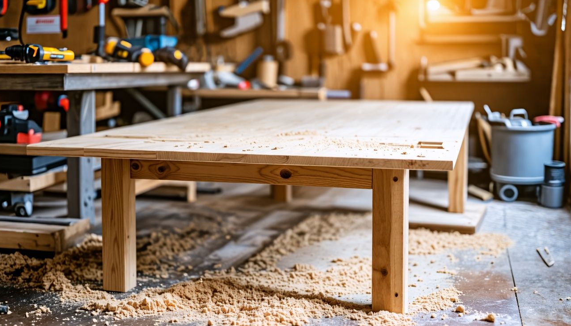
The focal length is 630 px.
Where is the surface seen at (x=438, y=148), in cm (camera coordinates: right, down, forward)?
(59, -6, 242)

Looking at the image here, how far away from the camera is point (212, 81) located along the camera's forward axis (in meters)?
5.67

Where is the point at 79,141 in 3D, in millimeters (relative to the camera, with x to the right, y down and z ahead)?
(-856, -89, 2636)

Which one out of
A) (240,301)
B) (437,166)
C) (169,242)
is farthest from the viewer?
(169,242)

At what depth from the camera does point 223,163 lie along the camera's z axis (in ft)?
8.16

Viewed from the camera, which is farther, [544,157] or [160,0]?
[160,0]

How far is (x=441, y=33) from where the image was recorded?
5.55m

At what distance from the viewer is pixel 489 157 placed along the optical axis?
5.18 meters

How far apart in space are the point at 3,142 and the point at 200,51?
292cm

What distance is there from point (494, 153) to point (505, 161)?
0.12 metres

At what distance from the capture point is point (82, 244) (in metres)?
3.33

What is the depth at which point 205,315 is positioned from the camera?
96.1 inches

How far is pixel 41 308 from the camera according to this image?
2514 millimetres

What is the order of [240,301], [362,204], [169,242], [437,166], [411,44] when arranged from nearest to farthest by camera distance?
1. [437,166]
2. [240,301]
3. [169,242]
4. [362,204]
5. [411,44]

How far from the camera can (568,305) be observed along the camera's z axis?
2.55 meters

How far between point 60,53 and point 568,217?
3.24m

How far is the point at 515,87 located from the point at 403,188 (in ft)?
11.8

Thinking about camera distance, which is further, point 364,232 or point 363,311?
point 364,232

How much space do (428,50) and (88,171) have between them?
3.29 metres

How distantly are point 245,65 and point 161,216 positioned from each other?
2190mm

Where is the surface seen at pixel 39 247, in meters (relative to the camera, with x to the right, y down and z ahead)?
(-1.24, 0.43, 3.19)

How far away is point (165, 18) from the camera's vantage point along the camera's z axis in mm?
5292
